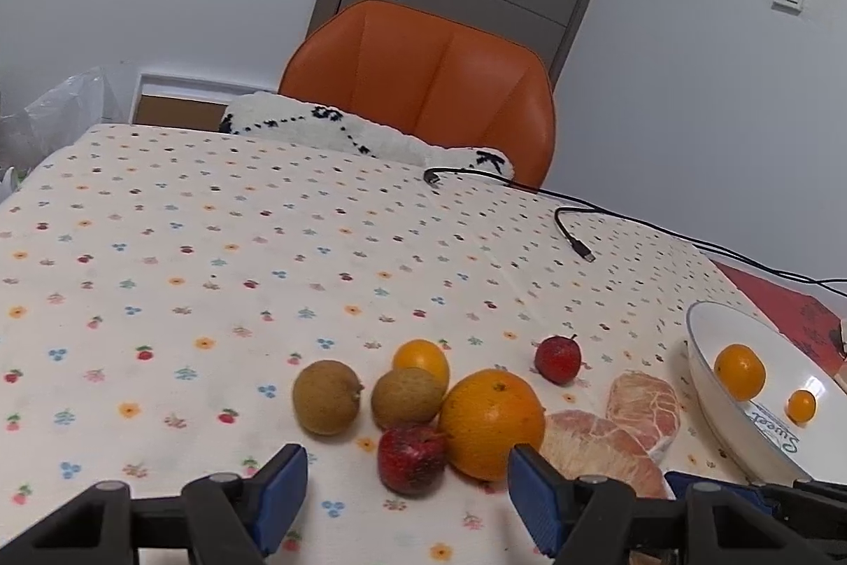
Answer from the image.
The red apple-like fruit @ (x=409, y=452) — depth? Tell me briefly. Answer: That's 175 mm.
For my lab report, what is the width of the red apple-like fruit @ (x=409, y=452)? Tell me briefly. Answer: Around 24 mm, I'd say.
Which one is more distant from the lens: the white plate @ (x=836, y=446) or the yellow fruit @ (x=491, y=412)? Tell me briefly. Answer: The white plate is farther.
